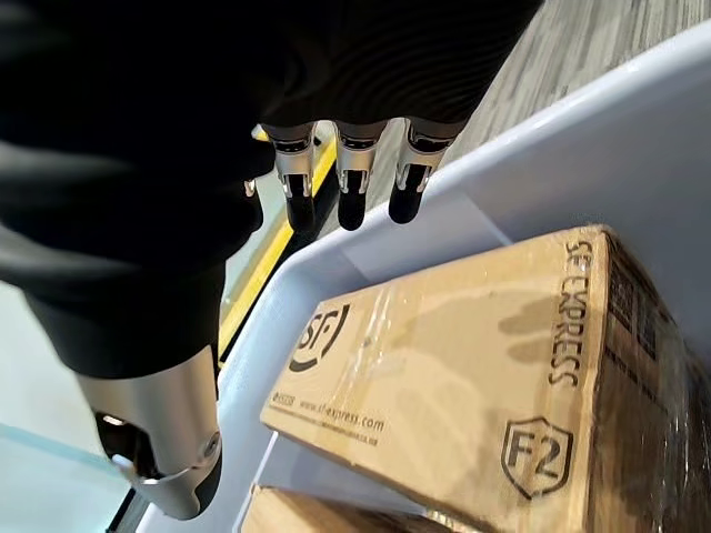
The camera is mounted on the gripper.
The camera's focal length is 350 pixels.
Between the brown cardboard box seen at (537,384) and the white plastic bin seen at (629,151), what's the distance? About 0.089 m
